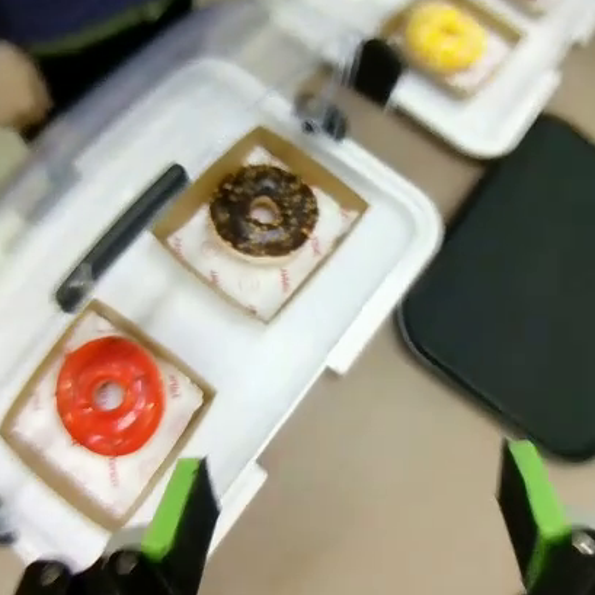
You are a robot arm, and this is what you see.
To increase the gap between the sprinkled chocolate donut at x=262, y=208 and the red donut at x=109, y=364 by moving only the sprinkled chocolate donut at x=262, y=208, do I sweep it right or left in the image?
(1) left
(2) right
(2)
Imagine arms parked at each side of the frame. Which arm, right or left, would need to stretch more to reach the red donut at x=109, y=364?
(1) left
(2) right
(2)
